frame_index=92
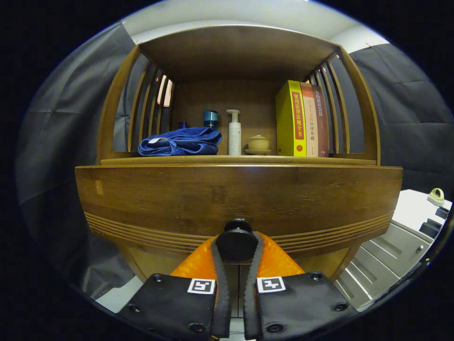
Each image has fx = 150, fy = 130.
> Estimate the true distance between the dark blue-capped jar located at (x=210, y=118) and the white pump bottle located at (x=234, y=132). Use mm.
Straight line: 113mm.
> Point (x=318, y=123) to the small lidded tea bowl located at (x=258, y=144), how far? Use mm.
About 218mm, straight-line.
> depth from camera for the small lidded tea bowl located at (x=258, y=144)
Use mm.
Its depth is about 514mm.
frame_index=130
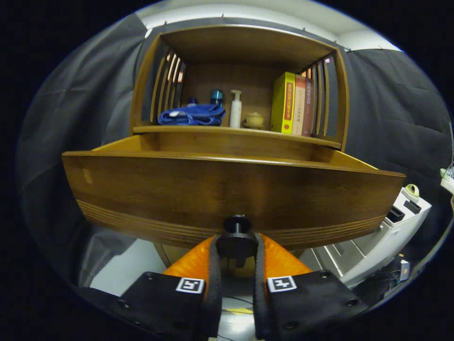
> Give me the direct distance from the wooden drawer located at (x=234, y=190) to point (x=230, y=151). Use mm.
roughly 290mm
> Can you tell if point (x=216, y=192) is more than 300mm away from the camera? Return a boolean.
False
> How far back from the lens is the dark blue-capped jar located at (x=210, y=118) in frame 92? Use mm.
It's about 556mm away.
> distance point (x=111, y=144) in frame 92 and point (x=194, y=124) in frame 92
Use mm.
The distance is about 398mm.
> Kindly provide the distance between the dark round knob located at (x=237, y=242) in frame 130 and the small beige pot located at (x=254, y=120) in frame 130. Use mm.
About 594mm apart.
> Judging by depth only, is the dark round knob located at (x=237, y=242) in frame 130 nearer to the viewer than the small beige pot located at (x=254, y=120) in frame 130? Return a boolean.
True
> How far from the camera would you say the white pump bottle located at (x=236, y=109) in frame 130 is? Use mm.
It's 635mm away.
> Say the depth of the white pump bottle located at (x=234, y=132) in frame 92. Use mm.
Maybe 554mm.
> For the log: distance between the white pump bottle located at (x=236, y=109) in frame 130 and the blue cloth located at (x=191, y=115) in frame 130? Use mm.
About 267mm apart.
